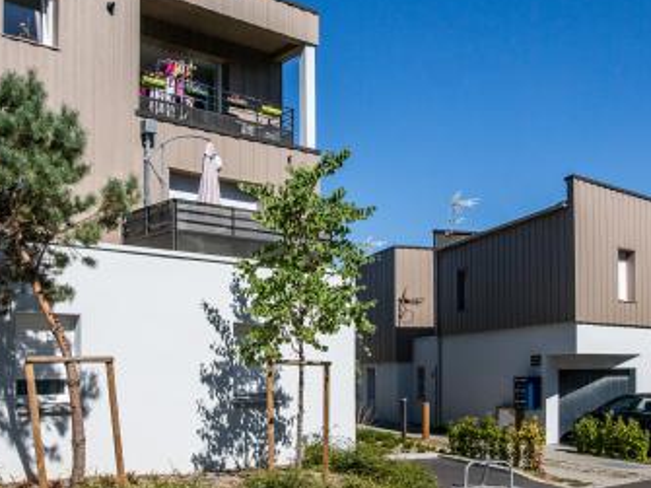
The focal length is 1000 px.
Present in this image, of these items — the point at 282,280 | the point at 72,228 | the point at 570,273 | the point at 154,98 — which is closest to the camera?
the point at 72,228

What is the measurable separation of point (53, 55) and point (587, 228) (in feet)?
47.9

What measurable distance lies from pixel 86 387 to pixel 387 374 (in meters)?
22.2

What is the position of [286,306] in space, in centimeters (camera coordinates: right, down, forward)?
(-54, 86, 1399)

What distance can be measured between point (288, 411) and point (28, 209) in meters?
6.45

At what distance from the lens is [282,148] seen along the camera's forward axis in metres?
20.7

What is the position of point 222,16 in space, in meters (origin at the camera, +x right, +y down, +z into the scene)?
(-2.11, -4.65, 20.12)

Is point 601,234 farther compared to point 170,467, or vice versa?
point 601,234

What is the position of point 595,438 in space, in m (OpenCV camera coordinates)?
(6.00, 4.30, 22.63)

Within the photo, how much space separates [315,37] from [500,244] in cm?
989

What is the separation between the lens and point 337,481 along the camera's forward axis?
13744 mm

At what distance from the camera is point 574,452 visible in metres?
23.4

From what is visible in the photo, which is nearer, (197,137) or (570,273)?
(197,137)

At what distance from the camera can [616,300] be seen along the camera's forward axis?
2656 centimetres

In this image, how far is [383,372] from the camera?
35295mm

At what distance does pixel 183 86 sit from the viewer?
1976 centimetres

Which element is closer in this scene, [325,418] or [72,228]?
[72,228]

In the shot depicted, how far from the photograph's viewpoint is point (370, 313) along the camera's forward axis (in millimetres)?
36126

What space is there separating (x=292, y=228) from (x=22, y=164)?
4.37 meters

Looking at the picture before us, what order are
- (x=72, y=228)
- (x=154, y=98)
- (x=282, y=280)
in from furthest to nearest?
(x=154, y=98)
(x=282, y=280)
(x=72, y=228)

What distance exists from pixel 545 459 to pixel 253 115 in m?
9.59

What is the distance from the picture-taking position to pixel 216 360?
50.1ft

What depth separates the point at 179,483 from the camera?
12297 millimetres
